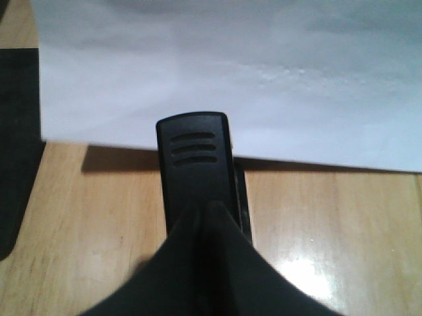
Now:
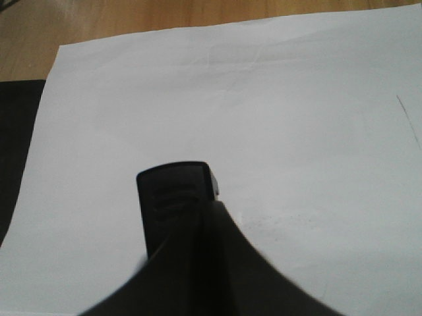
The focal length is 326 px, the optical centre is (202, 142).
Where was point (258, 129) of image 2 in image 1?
[268, 103]
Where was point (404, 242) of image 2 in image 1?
[405, 212]
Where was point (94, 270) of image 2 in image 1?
[104, 229]
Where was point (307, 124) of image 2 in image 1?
[316, 100]
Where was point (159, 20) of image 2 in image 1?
out of view
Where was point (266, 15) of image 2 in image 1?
out of view
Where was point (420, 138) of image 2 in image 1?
out of view
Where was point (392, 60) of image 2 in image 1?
[400, 43]
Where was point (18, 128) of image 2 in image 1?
[31, 93]
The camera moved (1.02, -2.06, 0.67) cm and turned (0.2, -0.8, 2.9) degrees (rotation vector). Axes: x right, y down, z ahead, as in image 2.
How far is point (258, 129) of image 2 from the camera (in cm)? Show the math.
Match in image 1: (268, 103)
Lens distortion: small
With the camera's turn undone = (268, 103) rotated by (-0.2, 0.8, -2.9) degrees = (271, 101)
Shift in y = 101 - 129 = -28 px
Pixels from centre = 101 - 142 = -41 px
Depth = (focal length * move down - pixels from centre * move ahead) / shift = (326 * (-2.06) - (-41) * 0.67) / (-28) = (-671.56 - (-27.47)) / (-28) = -644.09 / (-28) = 23.0 cm
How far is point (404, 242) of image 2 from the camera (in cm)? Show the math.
Match in image 1: (405, 212)
Lens distortion: small
With the camera's turn undone = (405, 212) rotated by (-0.2, 0.8, -2.9) degrees = (415, 203)
Shift in y = 203 - 242 = -39 px
Pixels from centre = 203 - 142 = 61 px
Depth = (focal length * move down - pixels from centre * move ahead) / shift = (326 * (-2.06) - 61 * 0.67) / (-39) = (-671.56 - 40.87) / (-39) = -712.43 / (-39) = 18.3 cm
